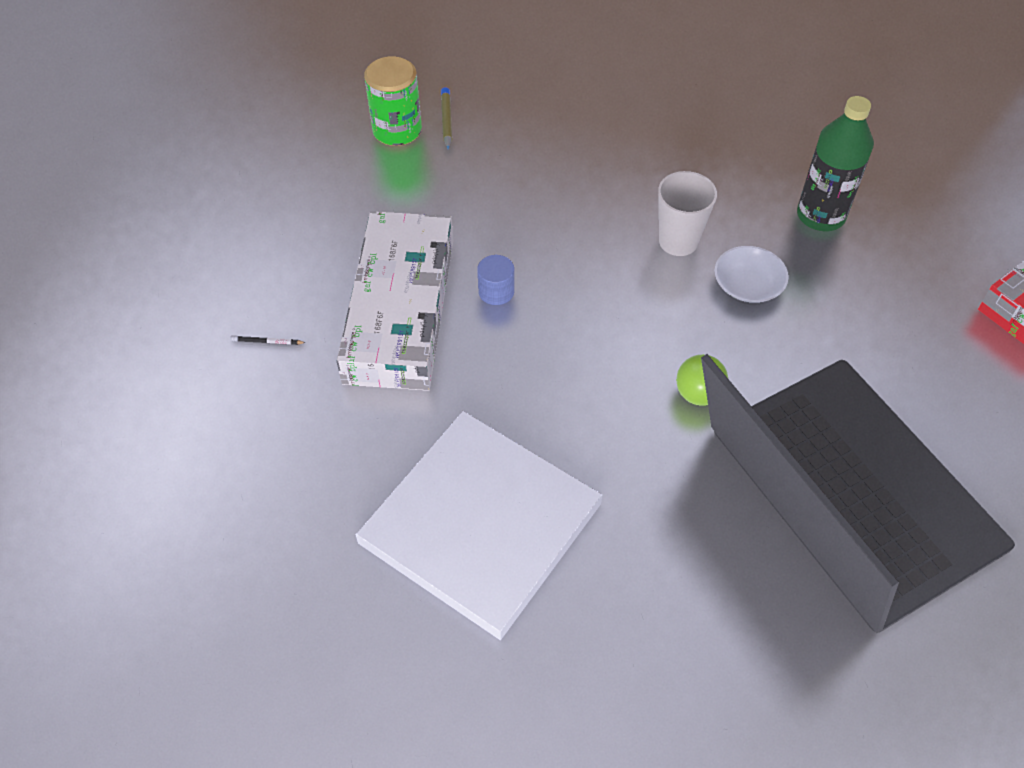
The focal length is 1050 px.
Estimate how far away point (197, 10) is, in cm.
175.0
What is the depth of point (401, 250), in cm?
138.2
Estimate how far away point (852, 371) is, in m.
1.317
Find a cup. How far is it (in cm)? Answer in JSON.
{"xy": [686, 197], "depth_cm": 142.7}
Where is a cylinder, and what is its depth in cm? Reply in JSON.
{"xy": [495, 279], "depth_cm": 135.8}
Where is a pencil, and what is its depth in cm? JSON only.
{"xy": [265, 340], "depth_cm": 135.6}
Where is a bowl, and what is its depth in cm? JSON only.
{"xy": [751, 274], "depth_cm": 141.7}
